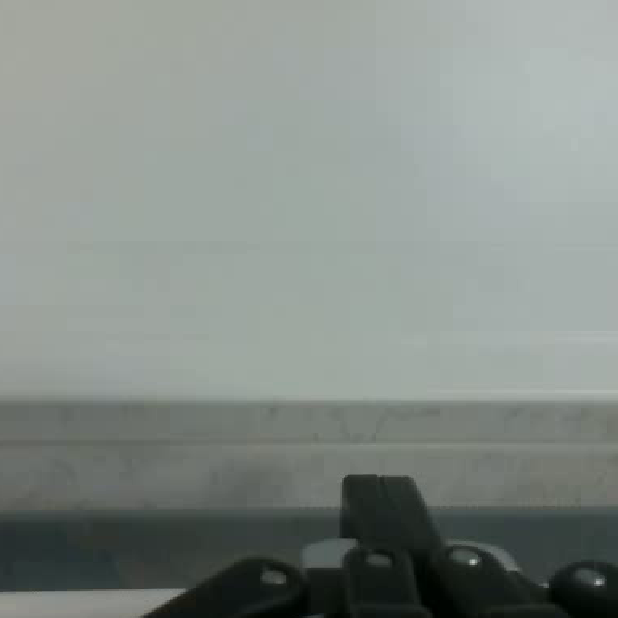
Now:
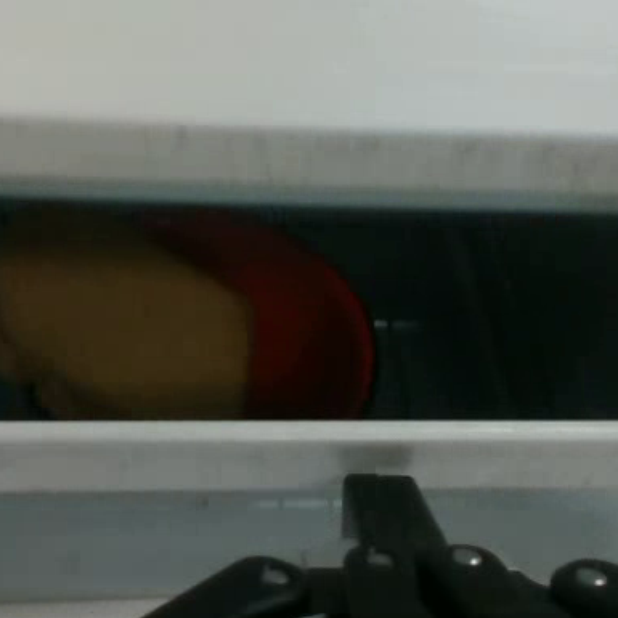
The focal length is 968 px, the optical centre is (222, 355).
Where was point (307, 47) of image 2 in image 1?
[382, 337]
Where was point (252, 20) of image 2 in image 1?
[337, 314]
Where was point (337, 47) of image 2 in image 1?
[407, 336]
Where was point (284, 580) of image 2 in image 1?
on the gripper
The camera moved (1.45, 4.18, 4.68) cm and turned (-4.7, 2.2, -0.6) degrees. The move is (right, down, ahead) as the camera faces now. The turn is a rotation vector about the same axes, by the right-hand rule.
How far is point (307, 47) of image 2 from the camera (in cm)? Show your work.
Match in image 1: (382, 337)
Lens distortion: small
Without the rotation = (382, 337) rotated by (4.7, -2.2, 0.6) degrees = (345, 259)
Disparity in y = 259 - 47 = 212 px
Pixels from centre = 259 - 355 = -96 px
Depth = (focal length · move down - pixels from centre · move ahead) / disparity = (968 · 4.18 - (-96) · 4.68) / 212 = (4046.24 - (-449.28)) / 212 = 4495.52 / 212 = 21.2 cm
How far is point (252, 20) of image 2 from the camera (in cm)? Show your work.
Match in image 1: (337, 314)
Lens distortion: small
Without the rotation = (337, 314) rotated by (4.7, -2.2, 0.6) degrees = (301, 235)
Disparity in y = 235 - 20 = 215 px
Pixels from centre = 235 - 355 = -120 px
Depth = (focal length · move down - pixels from centre · move ahead) / disparity = (968 · 4.18 - (-120) · 4.68) / 215 = (4046.24 - (-561.6)) / 215 = 4607.84 / 215 = 21.4 cm
